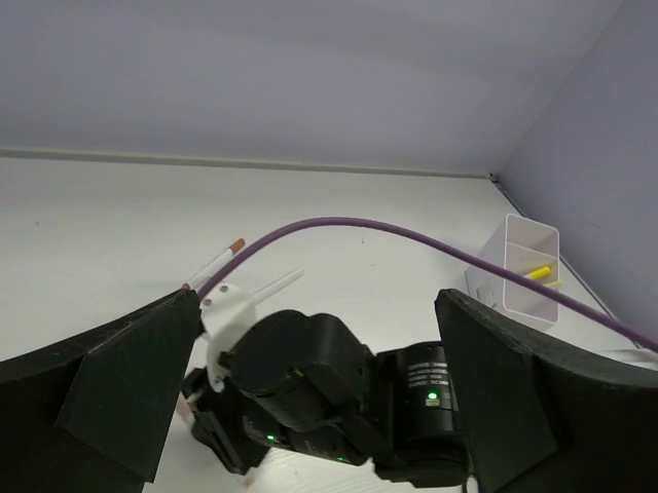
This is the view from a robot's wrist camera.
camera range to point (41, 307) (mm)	436
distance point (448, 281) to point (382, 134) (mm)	348
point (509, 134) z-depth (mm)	963
